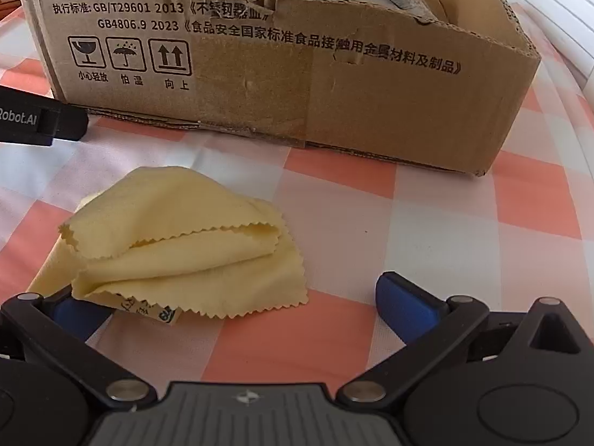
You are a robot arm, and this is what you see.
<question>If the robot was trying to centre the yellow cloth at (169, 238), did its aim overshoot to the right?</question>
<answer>Yes.</answer>
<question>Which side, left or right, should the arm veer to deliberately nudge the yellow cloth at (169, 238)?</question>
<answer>Left.</answer>
